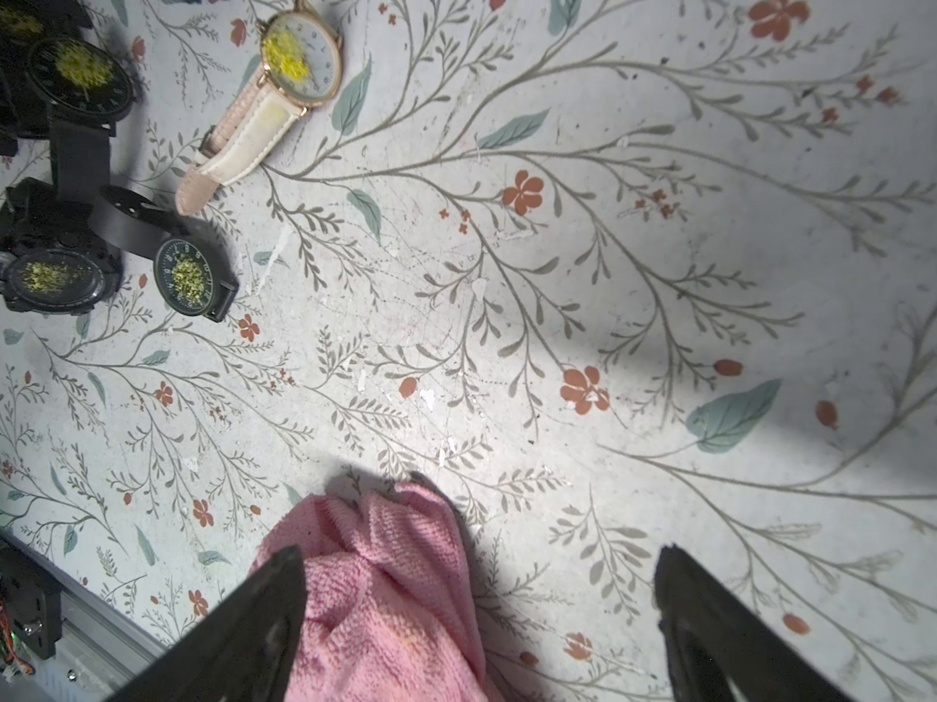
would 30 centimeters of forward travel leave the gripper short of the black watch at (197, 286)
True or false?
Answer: False.
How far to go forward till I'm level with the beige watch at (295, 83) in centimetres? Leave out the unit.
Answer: 13.4
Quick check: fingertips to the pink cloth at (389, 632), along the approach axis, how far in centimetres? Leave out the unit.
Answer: 2.8
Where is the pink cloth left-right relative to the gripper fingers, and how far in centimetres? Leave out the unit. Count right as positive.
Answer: -3.9
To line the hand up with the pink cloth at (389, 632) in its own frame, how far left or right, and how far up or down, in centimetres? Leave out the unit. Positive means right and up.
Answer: [-3.9, -7.5]
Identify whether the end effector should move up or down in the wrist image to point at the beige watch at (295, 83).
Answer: up
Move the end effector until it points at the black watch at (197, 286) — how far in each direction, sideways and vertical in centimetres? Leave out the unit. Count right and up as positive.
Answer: [-15.6, 2.0]
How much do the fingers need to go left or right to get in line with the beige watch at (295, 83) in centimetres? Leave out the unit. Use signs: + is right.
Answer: -8.3
